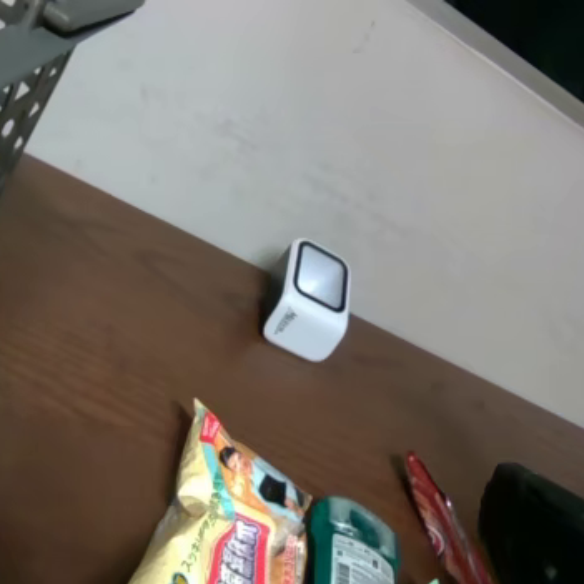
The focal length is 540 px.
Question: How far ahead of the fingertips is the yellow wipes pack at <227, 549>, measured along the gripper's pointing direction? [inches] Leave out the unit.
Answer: 6.6

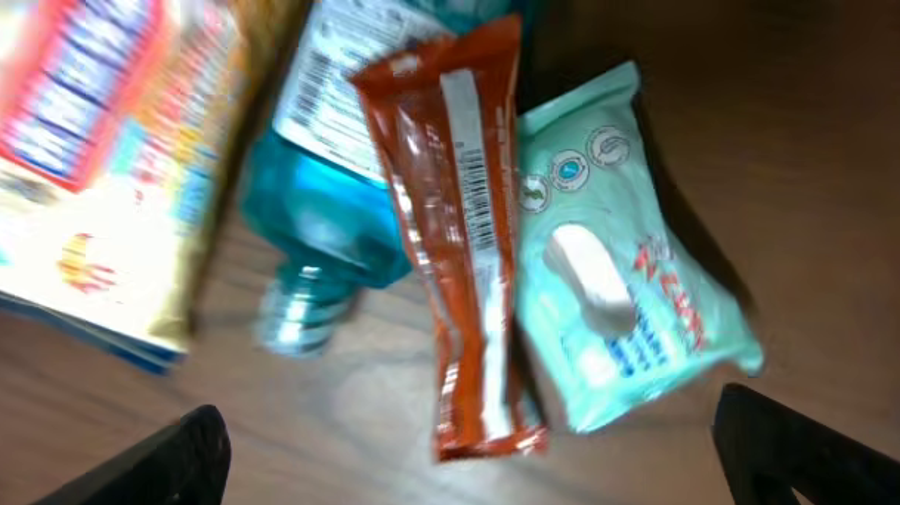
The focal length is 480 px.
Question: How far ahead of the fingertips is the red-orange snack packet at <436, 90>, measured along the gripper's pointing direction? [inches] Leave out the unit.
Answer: 2.7

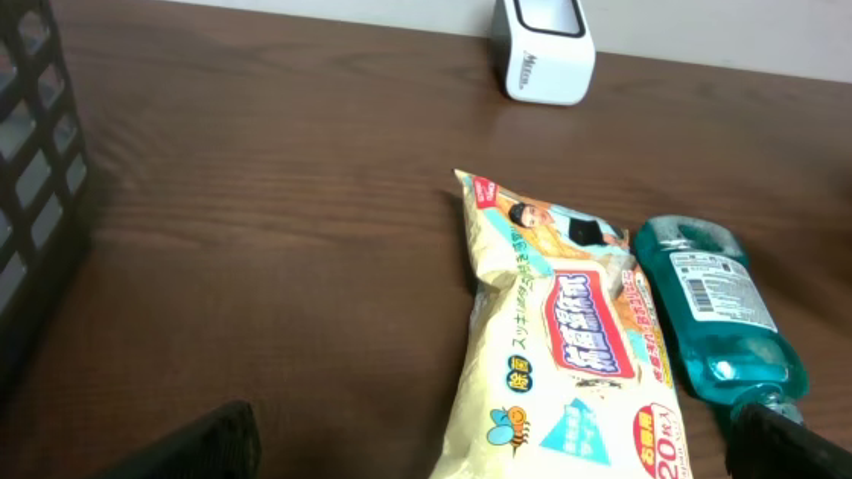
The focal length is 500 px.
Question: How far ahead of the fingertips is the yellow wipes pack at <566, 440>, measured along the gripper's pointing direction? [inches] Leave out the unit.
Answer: 2.8

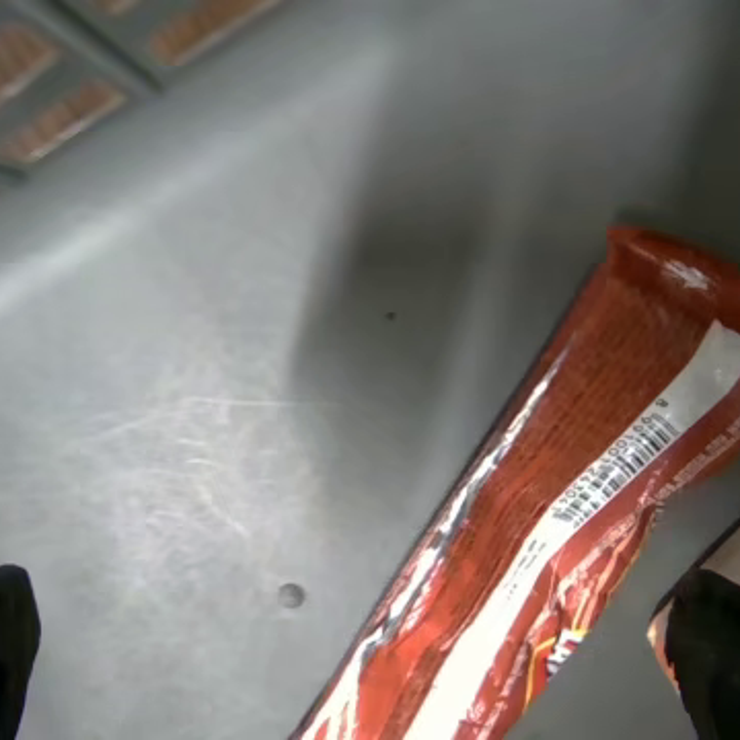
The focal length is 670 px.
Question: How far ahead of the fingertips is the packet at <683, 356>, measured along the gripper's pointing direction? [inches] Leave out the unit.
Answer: 2.2

